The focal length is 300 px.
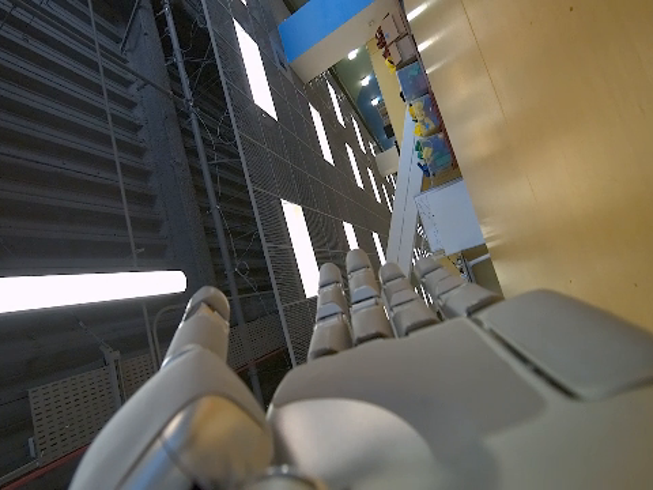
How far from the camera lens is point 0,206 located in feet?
6.548

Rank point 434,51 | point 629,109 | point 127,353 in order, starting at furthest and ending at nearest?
point 127,353 > point 434,51 > point 629,109

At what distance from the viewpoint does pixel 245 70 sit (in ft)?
12.304

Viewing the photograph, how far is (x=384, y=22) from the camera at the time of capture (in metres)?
5.094

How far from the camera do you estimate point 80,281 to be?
4.340 feet

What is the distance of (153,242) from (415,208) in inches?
153.08

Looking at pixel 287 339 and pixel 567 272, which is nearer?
pixel 567 272

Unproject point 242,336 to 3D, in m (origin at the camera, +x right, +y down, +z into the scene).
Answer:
(-0.724, 0.724, 2.469)

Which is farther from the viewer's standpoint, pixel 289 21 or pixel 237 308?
pixel 289 21

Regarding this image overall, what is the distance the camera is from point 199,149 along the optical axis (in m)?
3.467

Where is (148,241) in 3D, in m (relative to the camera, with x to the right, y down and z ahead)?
(-1.898, -0.032, 2.996)

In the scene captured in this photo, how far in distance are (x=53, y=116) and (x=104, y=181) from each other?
0.651 meters

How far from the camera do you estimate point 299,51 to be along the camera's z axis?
17.763ft

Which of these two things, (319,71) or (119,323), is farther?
(319,71)

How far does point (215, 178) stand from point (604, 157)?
415.1 centimetres

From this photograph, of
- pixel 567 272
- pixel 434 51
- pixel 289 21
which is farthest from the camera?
pixel 289 21

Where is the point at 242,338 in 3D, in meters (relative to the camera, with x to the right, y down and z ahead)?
(-0.723, 0.733, 2.465)

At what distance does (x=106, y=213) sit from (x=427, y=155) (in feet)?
13.600

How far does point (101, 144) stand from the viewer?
2.896 m

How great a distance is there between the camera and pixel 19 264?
1990 millimetres

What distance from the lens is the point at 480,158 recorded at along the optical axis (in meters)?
0.836

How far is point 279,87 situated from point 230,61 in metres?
1.242

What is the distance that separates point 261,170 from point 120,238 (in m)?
1.579
